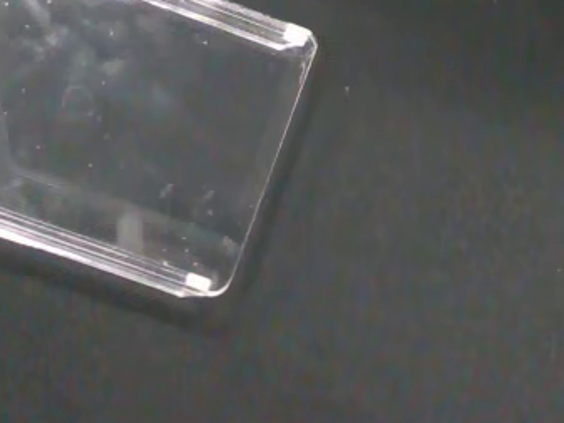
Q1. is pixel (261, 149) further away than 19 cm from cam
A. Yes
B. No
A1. A.

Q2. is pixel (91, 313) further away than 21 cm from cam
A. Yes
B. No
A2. A.

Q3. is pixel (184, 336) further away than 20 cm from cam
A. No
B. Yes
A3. B.

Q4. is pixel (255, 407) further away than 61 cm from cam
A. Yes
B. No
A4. B.

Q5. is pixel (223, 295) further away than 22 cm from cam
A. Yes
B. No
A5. A.

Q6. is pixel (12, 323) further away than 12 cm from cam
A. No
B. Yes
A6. B.

